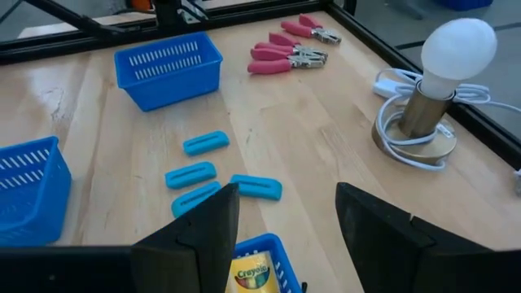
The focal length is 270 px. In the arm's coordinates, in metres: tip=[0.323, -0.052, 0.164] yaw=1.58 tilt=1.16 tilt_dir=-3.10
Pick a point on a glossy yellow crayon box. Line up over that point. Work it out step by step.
Glossy yellow crayon box: pixel (252, 272)
Going straight down, the gripper lands at: (288, 282)
Error right in the picture ≈ -0.026 m
Error up in the picture ≈ 0.010 m
Picture right, in the arm's axes = (cos(yaw), sin(yaw)) = (cos(1.58), sin(1.58)) = (-0.009, 1.000)
Picture up, in the arm's axes = (-sin(yaw), cos(yaw)) = (-1.000, -0.009)
Move = error right × picture right + error up × picture up = -0.026 × (-0.009, 1.000) + 0.010 × (-1.000, -0.009) = (-0.010, -0.026) m
Target = tip + move = (0.323, -0.052) + (-0.010, -0.026) = (0.313, -0.078) m
Length of the move = √((-0.010)² + (-0.026)²) = 0.028 m
Already lined up (within 0.02 m)? 0.028 ≥ 0.02, so no
